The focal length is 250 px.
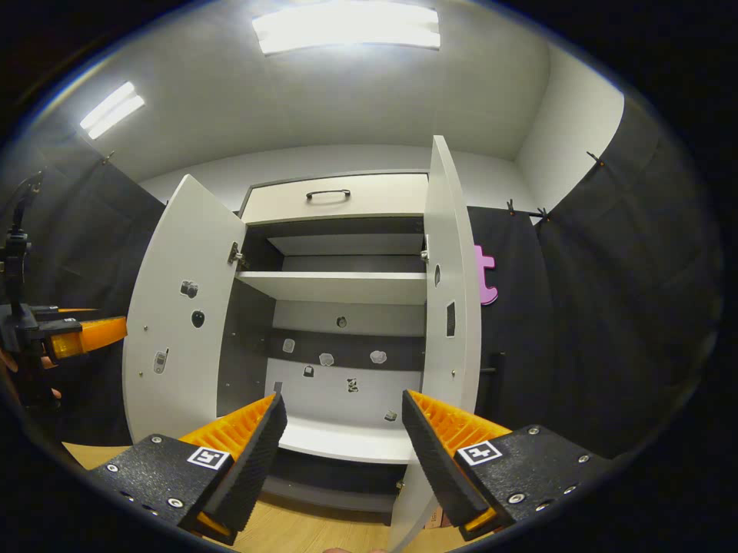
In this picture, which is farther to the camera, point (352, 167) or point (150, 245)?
point (352, 167)

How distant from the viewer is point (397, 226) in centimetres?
64.6

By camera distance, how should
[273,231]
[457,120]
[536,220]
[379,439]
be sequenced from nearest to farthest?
[379,439]
[273,231]
[536,220]
[457,120]

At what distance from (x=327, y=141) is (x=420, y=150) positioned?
104.4cm

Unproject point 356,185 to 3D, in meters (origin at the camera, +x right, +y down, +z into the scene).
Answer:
(-0.030, -0.292, 0.653)

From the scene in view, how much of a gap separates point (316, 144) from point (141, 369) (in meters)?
2.886

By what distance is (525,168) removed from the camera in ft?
6.693

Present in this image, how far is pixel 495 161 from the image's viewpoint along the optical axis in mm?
2282

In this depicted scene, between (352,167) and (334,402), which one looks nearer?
(334,402)

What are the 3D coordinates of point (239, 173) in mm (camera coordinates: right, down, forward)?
(-1484, -1414, 2377)

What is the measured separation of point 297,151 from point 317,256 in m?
2.273

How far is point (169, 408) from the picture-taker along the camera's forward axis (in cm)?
29.9

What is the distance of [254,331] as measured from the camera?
28.35 inches

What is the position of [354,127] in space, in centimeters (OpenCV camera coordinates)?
(-9.4, -179.8, 215.9)

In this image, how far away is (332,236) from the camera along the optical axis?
0.733m

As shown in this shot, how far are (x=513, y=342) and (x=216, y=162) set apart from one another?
378.2cm

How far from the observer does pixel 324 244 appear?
80.0 cm

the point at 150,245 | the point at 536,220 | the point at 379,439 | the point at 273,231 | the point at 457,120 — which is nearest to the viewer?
the point at 150,245

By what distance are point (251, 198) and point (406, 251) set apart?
550 mm

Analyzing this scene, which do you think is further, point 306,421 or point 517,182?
point 517,182

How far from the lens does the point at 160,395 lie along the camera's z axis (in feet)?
0.943

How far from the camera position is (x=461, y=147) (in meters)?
2.300

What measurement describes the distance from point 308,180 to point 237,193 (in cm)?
205.7
